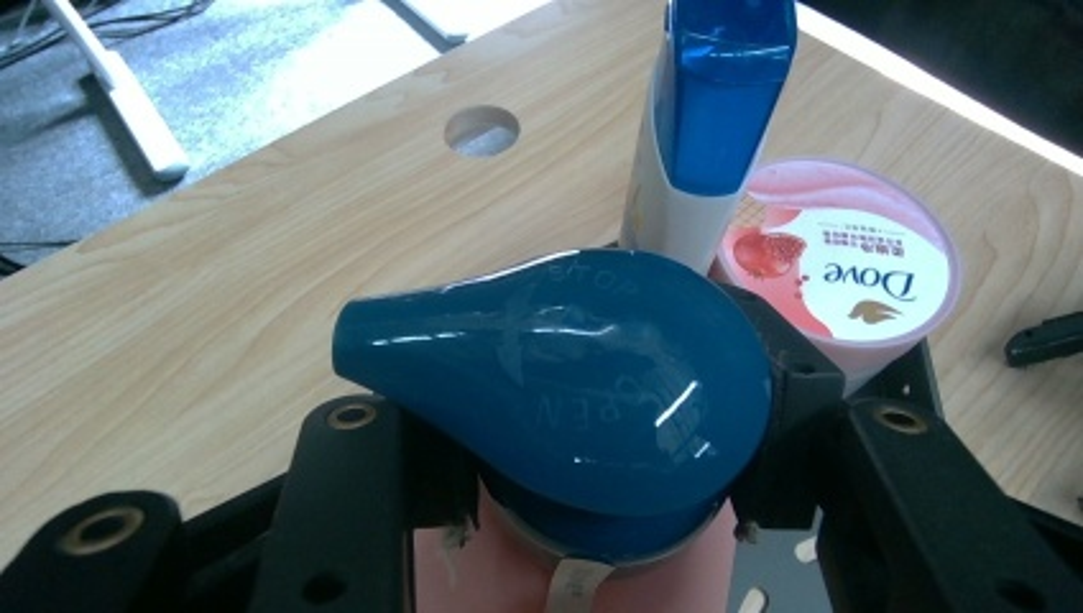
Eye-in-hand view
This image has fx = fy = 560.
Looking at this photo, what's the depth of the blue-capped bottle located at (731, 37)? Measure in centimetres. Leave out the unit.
13.4
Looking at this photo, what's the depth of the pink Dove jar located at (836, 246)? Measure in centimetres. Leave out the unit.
22.0
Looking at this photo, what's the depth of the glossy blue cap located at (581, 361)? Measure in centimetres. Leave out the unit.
7.1
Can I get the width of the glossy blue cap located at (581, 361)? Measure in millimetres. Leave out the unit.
44
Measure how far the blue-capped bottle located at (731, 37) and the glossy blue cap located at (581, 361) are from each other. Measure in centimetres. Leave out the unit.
10.5
